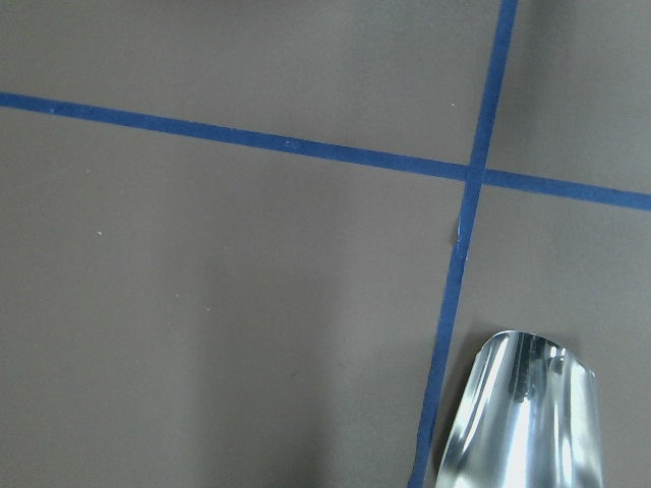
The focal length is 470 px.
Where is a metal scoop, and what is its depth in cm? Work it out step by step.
Location: (524, 416)
Edges: (457, 409), (597, 409)
Span in pixels = 597 − 457 = 140 px
Actual span ≈ 9.0 cm
Depth = focal length × actual span / span in pixels = 470 × 9.0 / 140 = 30.2 cm
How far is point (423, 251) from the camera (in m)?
0.306
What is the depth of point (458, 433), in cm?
28.5
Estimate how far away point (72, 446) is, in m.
0.332
